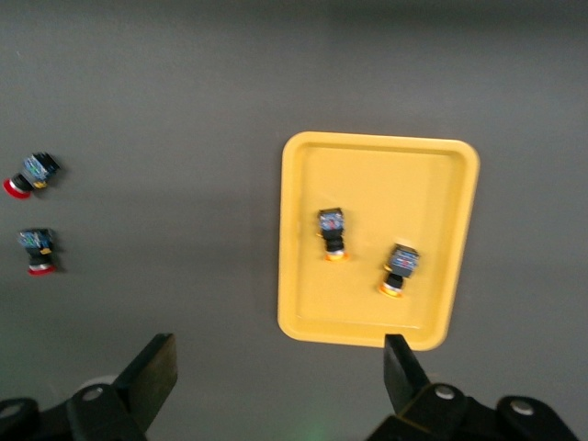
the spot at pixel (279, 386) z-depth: 65.4 cm
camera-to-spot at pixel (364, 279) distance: 57.2 cm
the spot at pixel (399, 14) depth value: 45.8 cm
